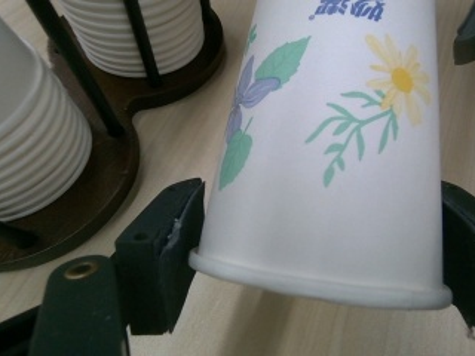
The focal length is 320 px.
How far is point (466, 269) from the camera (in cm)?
7.0
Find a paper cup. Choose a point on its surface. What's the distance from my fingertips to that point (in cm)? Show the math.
Where the fingertips would meet: pixel (305, 199), depth ≈ 11.4 cm
Paper cup: pixel (327, 162), depth ≈ 5.5 cm
Ahead = object depth - fingertip depth = 5.5 - 11.4 = -5.9 cm
Right of the fingertips ≈ -0.1 cm
Down from the fingertips ≈ -1.0 cm
Distance = √(ahead² + right² + down²) = √((-5.9)² + (-0.1)² + (-1.0)²) = 6.0 cm
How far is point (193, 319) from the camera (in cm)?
14.0
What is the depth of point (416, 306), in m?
0.05
